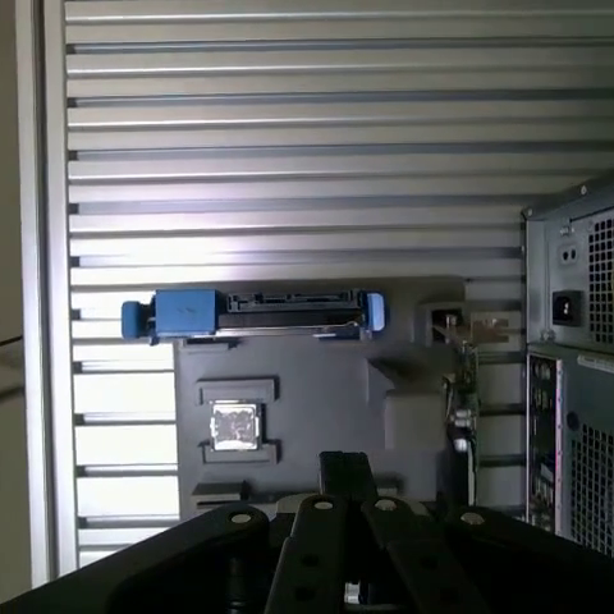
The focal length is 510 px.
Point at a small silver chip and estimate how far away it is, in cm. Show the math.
Location: (234, 418)
Edges: (210, 425), (260, 425)
Size in the image = 260 − 210 = 50 px
Physical size ≈ 3.5 cm
Distance = focal length × physical size / size in the image = 510 × 3.5 / 50 = 35.7 cm
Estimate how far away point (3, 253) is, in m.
1.178
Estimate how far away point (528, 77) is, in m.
0.375
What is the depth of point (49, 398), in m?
0.383
